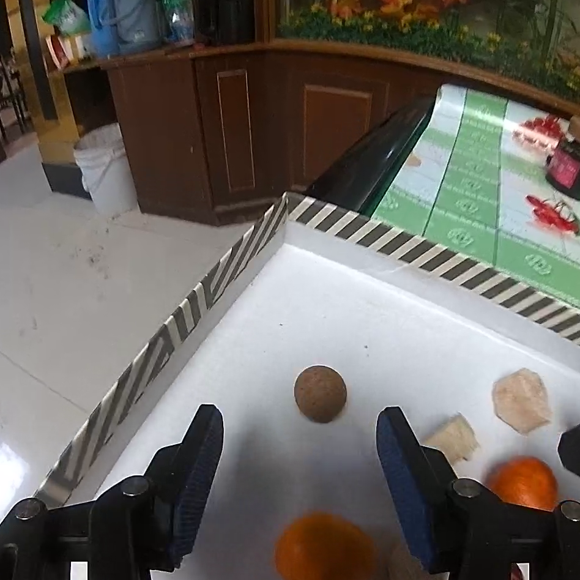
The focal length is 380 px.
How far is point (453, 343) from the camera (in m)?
0.194
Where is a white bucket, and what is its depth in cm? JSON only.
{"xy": [100, 154], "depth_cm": 135.8}
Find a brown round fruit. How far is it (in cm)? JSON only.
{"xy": [321, 391], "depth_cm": 16.0}
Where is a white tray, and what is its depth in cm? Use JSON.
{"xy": [410, 339], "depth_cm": 19.4}
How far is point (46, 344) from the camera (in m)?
1.124
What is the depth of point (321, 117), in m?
1.144
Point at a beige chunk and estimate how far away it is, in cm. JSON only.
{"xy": [522, 405], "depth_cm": 15.8}
